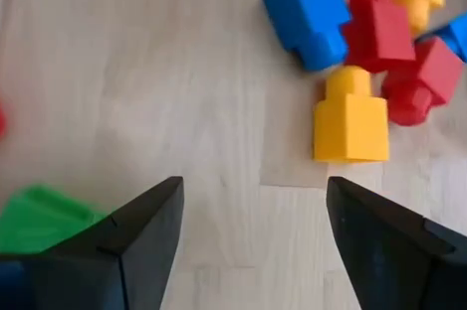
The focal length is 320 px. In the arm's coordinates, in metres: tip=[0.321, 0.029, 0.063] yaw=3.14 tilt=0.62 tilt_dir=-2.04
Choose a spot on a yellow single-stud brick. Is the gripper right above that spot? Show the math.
Yellow single-stud brick: at (350, 114)
Going straight down, the gripper lands at: (204, 190)
Gap right in the image ≈ 0.077 m
Gap up in the image ≈ 0.042 m
Image right, in the arm's axes = (cos(yaw), sin(yaw)) = (cos(3.14), sin(3.14)) = (-1.000, 0.002)
Image up, in the arm's axes = (-sin(yaw), cos(yaw)) = (-0.002, -1.000)
Move = gap right × image right + gap up × image up = 0.077 × (-1.000, 0.002) + 0.042 × (-0.002, -1.000) = (-0.077, -0.042) m
Goal = tip + move = (0.321, 0.029) + (-0.077, -0.042) = (0.244, -0.013) m
Distance to move = √((-0.077)² + (-0.042)²) = 0.088 m
Lined up (within 0.02 m)? 0.088 ≥ 0.02, so no
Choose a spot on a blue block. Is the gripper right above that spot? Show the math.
Blue block: at (304, 1)
Going straight down, the gripper lands at: (204, 190)
Gap right in the image ≈ 0.048 m
Gap up in the image ≈ 0.104 m
Image right, in the arm's axes = (cos(yaw), sin(yaw)) = (cos(3.14), sin(3.14)) = (-1.000, 0.002)
Image up, in the arm's axes = (-sin(yaw), cos(yaw)) = (-0.002, -1.000)
Move = gap right × image right + gap up × image up = 0.048 × (-1.000, 0.002) + 0.104 × (-0.002, -1.000) = (-0.048, -0.104) m
Goal = tip + move = (0.321, 0.029) + (-0.048, -0.104) = (0.273, -0.075) m
Distance to move = √((-0.048)² + (-0.104)²) = 0.115 m
Lined up (within 0.02 m)? 0.115 ≥ 0.02, so no
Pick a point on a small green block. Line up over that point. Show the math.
Small green block: at (45, 217)
Going straight down, the gripper lands at: (204, 190)
Gap right in the image ≈ -0.070 m
Gap up in the image ≈ -0.011 m
Image right, in the arm's axes = (cos(yaw), sin(yaw)) = (cos(3.14), sin(3.14)) = (-1.000, 0.002)
Image up, in the arm's axes = (-sin(yaw), cos(yaw)) = (-0.002, -1.000)
Move = gap right × image right + gap up × image up = -0.070 × (-1.000, 0.002) + (-0.011) × (-0.002, -1.000) = (0.070, 0.011) m
Goal = tip + move = (0.321, 0.029) + (0.070, 0.011) = (0.391, 0.040) m
Distance to move = √(0.070² + 0.011²) = 0.071 m
Lined up already (within 0.02 m)? 0.071 ≥ 0.02, so no
